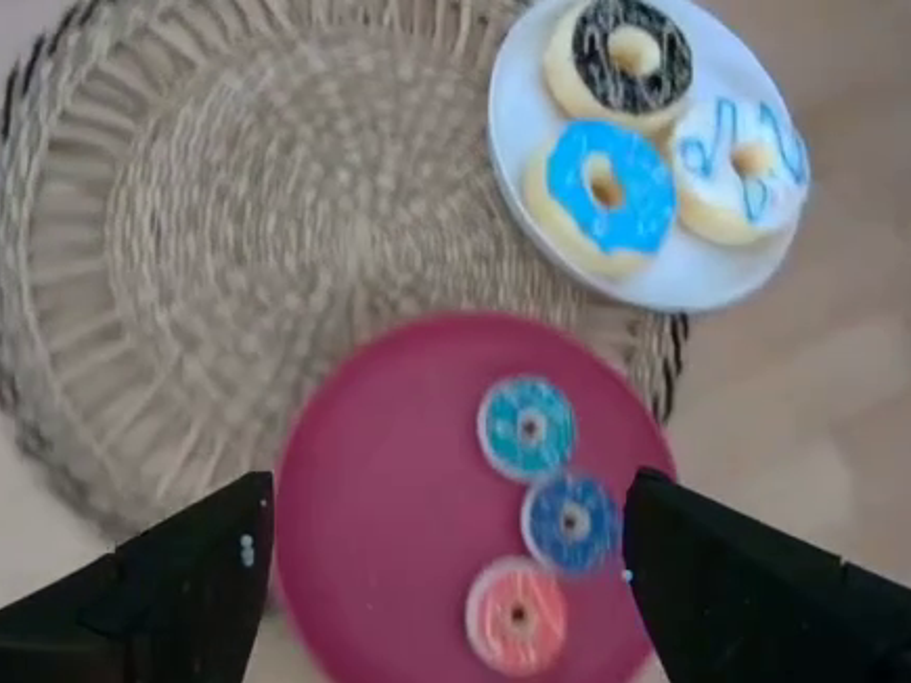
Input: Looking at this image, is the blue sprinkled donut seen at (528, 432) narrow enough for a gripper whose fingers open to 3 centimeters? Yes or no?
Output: No.
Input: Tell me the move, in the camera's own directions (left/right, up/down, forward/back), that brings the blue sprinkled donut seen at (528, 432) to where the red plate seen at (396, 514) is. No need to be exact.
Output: 6 centimeters to the left, 4 centimeters down, 1 centimeter back.
